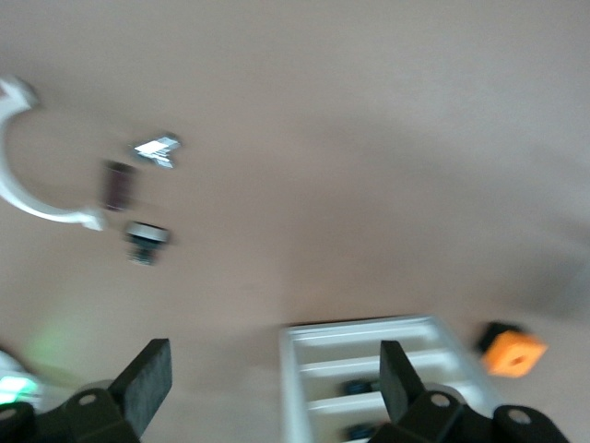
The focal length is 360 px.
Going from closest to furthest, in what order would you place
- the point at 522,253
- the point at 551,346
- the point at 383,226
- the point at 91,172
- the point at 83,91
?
the point at 83,91 < the point at 91,172 < the point at 383,226 < the point at 522,253 < the point at 551,346

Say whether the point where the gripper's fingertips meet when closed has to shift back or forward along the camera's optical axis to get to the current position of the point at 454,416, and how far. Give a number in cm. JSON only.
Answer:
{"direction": "back", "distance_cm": 6.6}

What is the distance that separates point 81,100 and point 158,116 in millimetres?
91

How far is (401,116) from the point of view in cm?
49.6

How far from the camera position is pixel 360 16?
43.3 centimetres

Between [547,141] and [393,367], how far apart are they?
0.568 meters

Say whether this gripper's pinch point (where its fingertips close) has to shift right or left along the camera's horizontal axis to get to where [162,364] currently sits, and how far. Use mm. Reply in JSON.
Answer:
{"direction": "left", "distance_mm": 44}

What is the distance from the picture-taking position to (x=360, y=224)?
0.568m

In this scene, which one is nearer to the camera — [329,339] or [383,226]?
[383,226]

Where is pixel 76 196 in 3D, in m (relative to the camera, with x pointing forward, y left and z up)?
(0.492, 0.308, 0.041)

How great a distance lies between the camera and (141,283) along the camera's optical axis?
56.9 cm

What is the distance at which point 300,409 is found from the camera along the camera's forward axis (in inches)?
19.88

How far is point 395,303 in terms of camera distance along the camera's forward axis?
652 millimetres

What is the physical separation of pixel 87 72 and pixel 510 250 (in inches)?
27.58

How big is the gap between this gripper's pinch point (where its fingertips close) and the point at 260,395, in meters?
0.629

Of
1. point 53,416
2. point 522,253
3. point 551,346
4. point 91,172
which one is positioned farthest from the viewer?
point 551,346

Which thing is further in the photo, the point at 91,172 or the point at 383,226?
the point at 383,226

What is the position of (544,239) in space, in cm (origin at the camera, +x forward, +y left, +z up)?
(62.8, -43.7, -2.5)

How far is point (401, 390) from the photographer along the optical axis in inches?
4.71

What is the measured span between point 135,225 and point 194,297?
0.157 metres

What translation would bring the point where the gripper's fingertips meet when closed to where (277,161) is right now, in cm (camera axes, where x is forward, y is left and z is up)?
(34.0, 1.9, 15.2)

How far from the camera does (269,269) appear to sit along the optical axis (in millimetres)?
585

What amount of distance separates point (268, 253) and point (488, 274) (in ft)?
1.327

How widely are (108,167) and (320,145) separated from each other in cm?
29.0

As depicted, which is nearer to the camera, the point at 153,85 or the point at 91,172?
the point at 153,85

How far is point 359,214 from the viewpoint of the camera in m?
0.559

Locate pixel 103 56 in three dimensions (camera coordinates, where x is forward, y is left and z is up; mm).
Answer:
(421, 231, 200)
